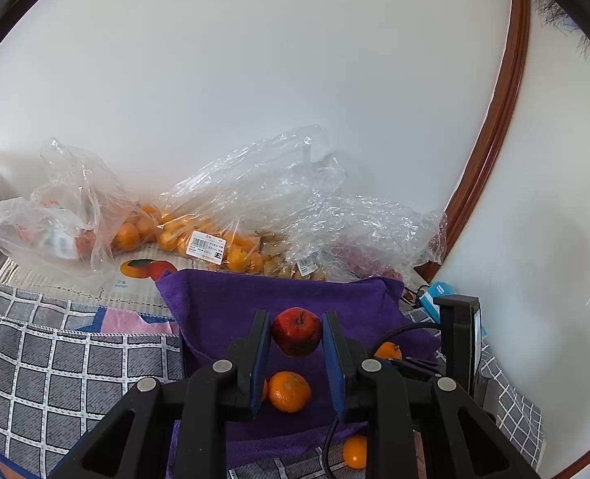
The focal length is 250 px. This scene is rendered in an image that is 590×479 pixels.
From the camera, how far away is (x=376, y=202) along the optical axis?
366mm

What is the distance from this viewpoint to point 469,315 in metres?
0.138

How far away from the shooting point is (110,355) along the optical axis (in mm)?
173

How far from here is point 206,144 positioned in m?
0.373

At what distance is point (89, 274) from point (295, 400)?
28.2 cm

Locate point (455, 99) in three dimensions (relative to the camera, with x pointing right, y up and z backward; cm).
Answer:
(40.6, 36.4, -47.2)

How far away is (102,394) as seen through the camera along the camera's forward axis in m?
0.137

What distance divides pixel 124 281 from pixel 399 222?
1.225 feet

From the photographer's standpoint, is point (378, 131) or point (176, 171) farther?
point (378, 131)

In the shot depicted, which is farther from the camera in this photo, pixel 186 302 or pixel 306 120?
pixel 306 120

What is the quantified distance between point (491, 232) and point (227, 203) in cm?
67.6

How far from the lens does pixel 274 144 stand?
32.6 cm

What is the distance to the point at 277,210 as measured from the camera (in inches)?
15.85

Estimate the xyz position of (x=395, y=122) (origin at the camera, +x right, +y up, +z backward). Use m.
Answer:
(0.211, 0.250, -0.462)

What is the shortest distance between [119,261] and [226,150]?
24.0cm

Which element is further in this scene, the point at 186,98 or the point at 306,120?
the point at 306,120

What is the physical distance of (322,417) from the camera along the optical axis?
0.672 feet

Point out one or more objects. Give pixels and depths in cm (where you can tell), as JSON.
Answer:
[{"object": "red apple", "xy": [297, 331], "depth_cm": 11.1}, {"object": "loose orange", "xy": [355, 452], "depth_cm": 16.1}, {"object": "checked cloth", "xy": [54, 359]}, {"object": "purple towel", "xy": [226, 306], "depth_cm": 28.7}]
